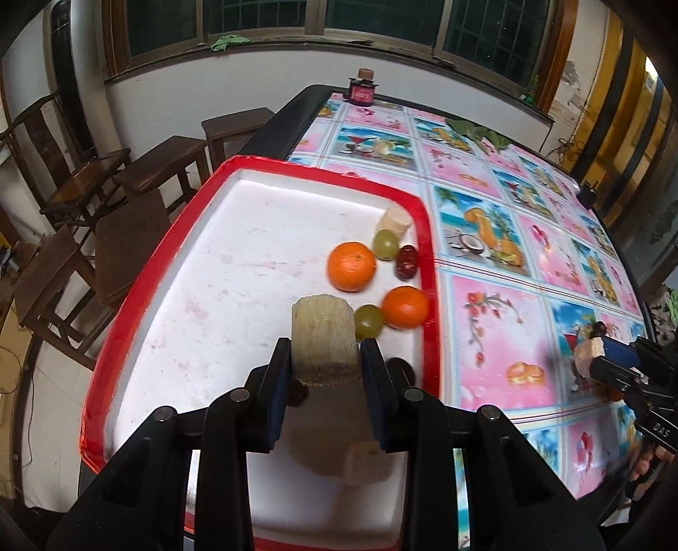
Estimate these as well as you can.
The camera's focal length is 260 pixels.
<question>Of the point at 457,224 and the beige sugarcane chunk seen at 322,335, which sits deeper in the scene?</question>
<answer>The point at 457,224</answer>
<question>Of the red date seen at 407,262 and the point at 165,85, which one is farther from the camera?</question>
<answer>The point at 165,85</answer>
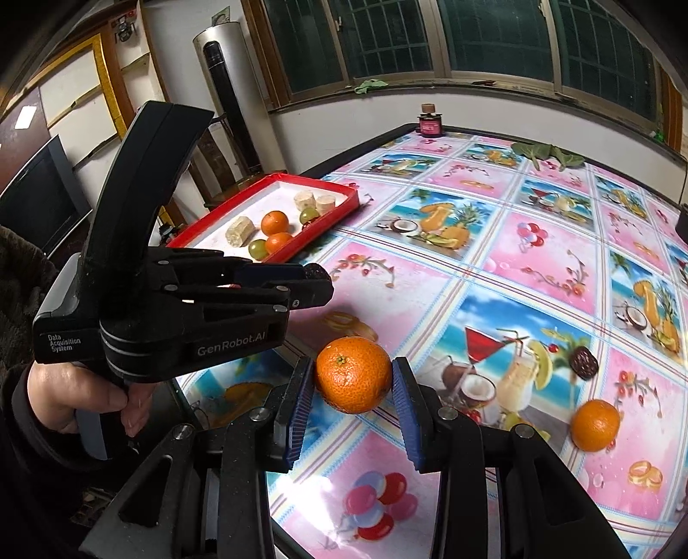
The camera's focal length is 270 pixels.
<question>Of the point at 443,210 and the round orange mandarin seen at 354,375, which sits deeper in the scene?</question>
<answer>The point at 443,210</answer>
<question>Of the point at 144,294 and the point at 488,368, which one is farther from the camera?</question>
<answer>The point at 488,368</answer>
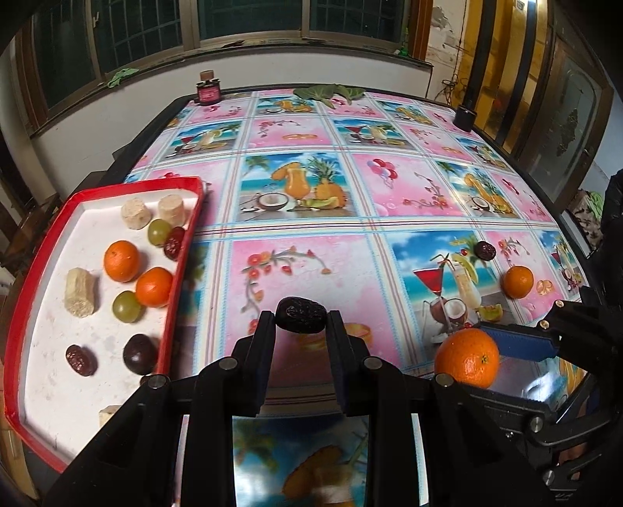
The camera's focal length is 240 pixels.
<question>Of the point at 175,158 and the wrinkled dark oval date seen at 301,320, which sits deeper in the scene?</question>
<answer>The point at 175,158</answer>
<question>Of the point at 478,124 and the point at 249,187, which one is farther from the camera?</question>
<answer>The point at 478,124</answer>
